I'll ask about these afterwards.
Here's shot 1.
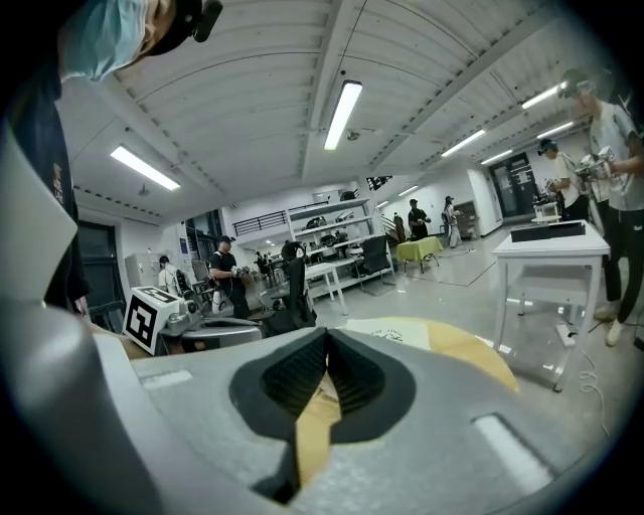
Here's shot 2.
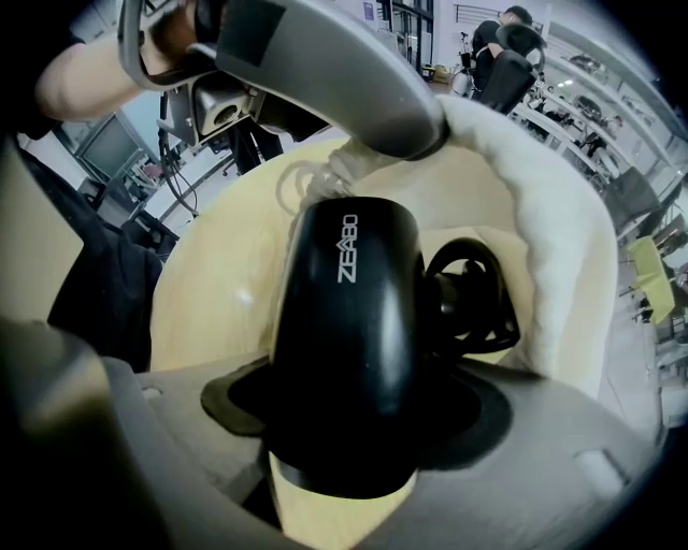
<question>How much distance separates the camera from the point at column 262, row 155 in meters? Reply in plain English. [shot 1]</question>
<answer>The z-distance from the camera to the point at column 262, row 155 is 2.4 metres.</answer>
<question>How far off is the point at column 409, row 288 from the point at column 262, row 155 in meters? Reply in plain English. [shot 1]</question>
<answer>The distance separating the point at column 262, row 155 and the point at column 409, row 288 is roughly 3.6 metres.</answer>
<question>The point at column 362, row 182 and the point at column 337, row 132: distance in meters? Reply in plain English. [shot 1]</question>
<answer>A string stretched from the point at column 362, row 182 to the point at column 337, row 132 would measure 2.2 metres.</answer>
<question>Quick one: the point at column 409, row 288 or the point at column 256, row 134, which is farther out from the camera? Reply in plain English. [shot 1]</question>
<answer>In terms of distance to the camera, between the point at column 256, row 134 and the point at column 409, row 288 the larger belongs to the point at column 409, row 288.</answer>
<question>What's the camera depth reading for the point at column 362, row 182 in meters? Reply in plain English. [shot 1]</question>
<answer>The camera sees the point at column 362, row 182 at a depth of 3.9 metres.</answer>
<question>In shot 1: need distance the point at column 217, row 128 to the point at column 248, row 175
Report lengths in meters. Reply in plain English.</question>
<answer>Straight-line distance, the point at column 217, row 128 to the point at column 248, row 175: 1.5 metres.</answer>
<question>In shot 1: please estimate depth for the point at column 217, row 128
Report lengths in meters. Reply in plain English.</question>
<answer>The distance between the lens and the point at column 217, row 128 is 1.5 metres.</answer>
